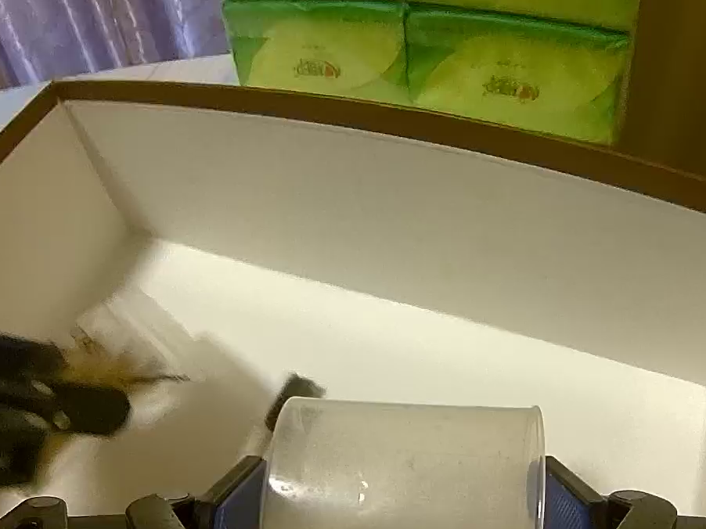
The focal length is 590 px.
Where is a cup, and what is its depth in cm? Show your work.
Pixel: (405, 494)
Edge pixels: (265, 483), (545, 503)
Size in pixels = √((545 − 265)² + (503 − 483)²) = 281 px
Physical size ≈ 6.4 cm
Depth = focal length × physical size ÷ size in pixels = 590 × 6.4 ÷ 281 = 13.4 cm
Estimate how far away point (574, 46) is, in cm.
29.3
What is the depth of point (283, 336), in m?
0.287
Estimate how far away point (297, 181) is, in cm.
24.2
